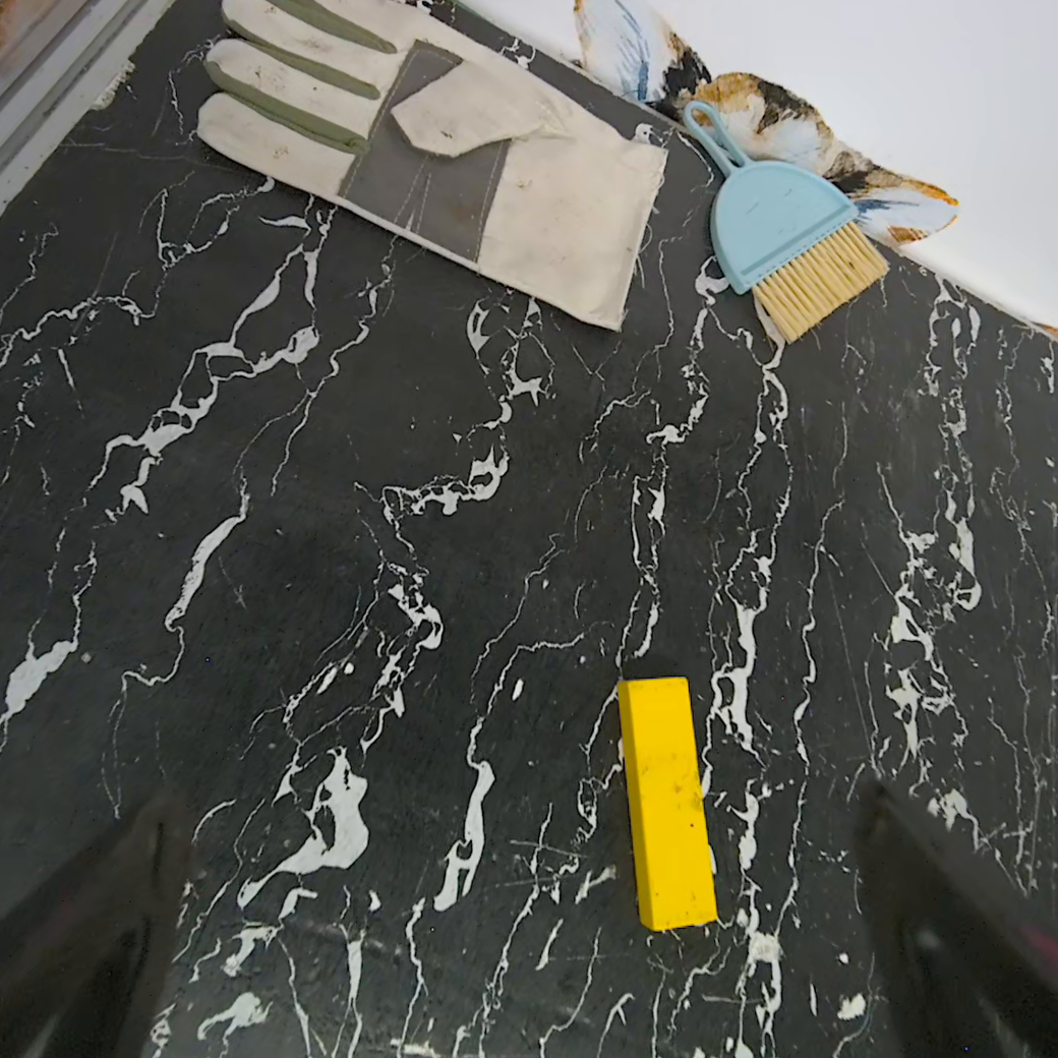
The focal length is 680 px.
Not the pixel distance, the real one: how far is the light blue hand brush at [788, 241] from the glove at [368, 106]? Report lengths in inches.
I get 10.3 in.

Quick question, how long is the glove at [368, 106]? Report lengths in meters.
Roughly 0.243 m.

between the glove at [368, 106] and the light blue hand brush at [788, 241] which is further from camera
The light blue hand brush, it's more distant.

